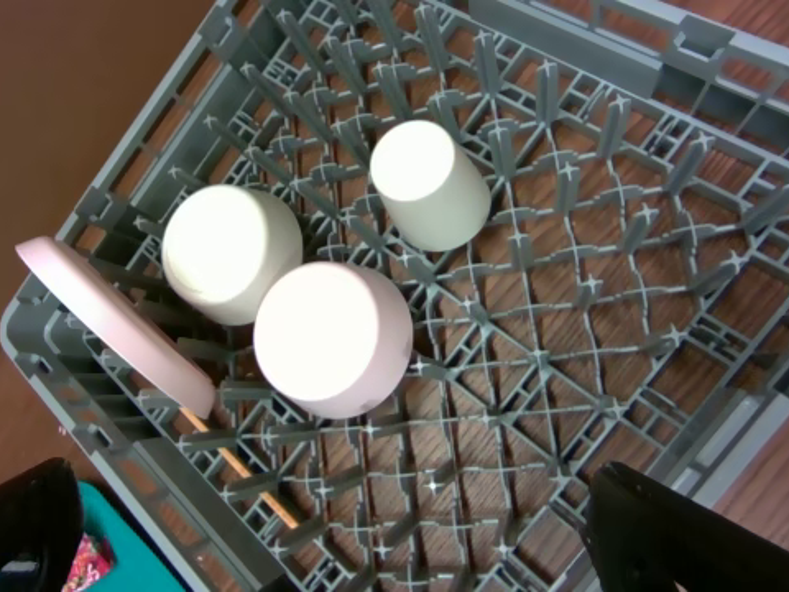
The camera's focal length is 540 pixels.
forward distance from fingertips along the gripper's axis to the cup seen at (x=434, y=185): 0.264 m
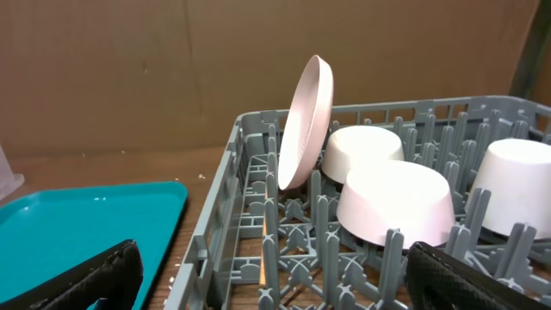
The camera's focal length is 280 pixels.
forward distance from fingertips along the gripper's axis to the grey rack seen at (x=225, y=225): 0.166 m
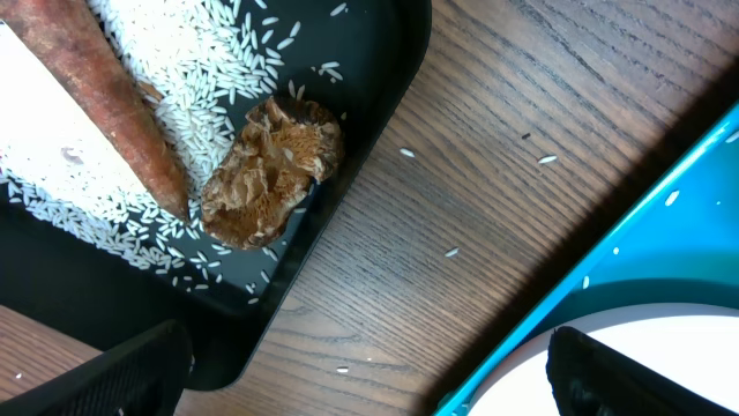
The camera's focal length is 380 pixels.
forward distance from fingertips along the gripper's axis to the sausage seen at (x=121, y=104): 0.076 m
